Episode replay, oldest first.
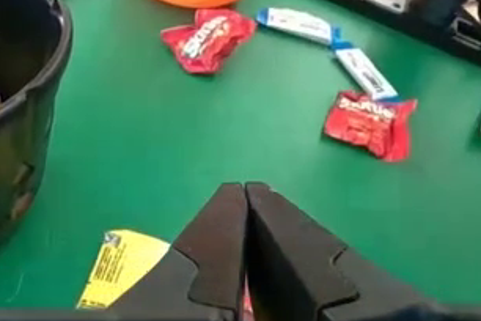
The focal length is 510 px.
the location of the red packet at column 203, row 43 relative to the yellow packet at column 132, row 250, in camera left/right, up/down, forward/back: 45 millimetres to the right, 151 millimetres up and 147 millimetres forward
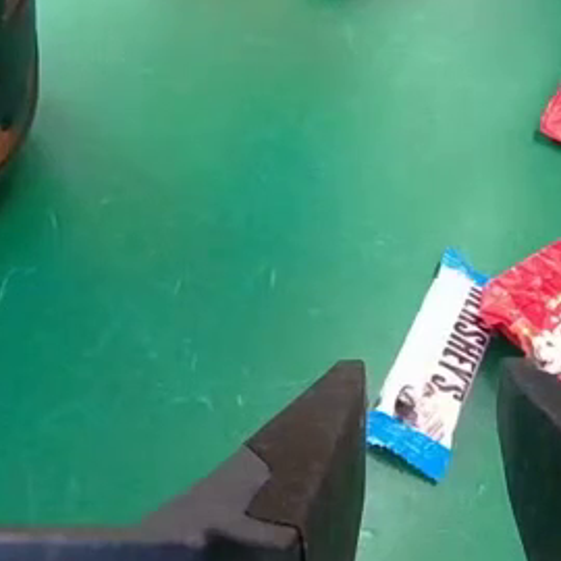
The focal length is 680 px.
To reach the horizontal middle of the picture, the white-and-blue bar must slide left.
